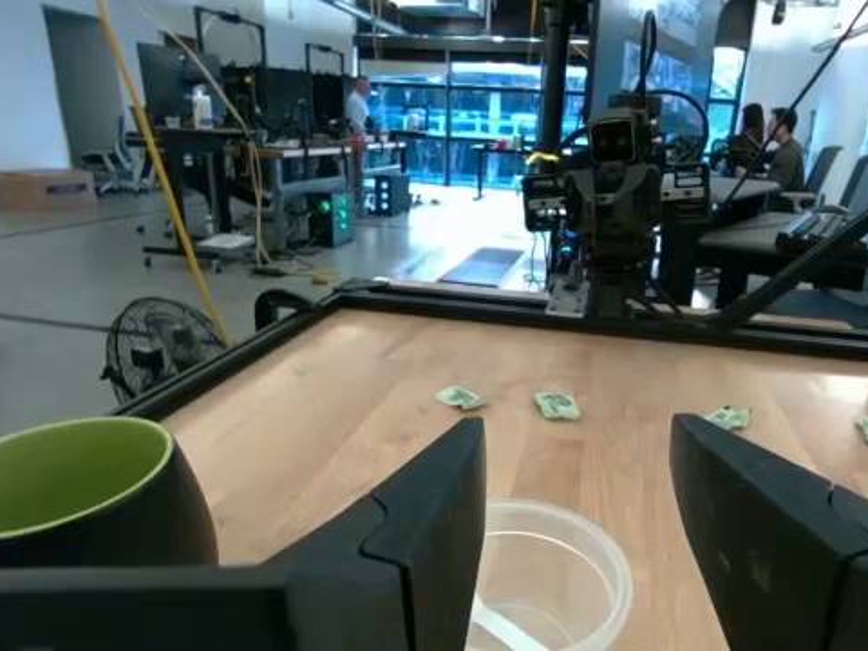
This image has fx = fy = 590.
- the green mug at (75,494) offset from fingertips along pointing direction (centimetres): 12.3
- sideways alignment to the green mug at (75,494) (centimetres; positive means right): -21.1
